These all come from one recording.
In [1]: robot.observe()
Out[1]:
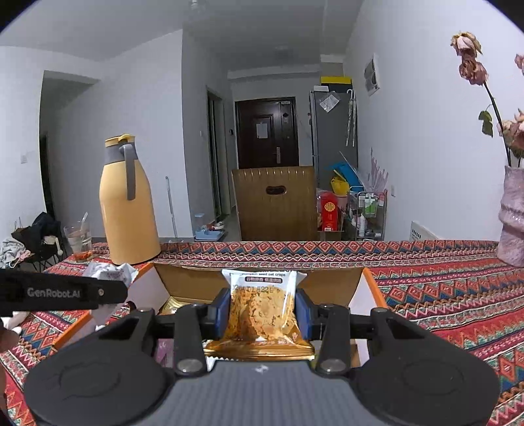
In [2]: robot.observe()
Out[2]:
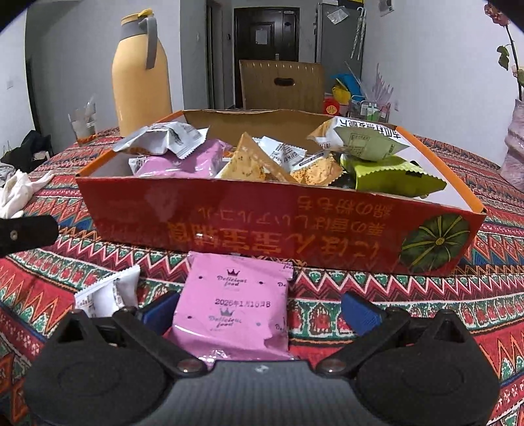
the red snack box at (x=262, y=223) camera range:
15 centimeters
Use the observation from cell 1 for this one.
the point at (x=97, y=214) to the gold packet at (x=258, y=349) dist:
379 centimeters
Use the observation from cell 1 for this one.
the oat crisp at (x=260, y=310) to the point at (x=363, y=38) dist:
272 centimeters
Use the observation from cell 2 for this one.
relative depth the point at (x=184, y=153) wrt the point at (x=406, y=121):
-115 centimeters
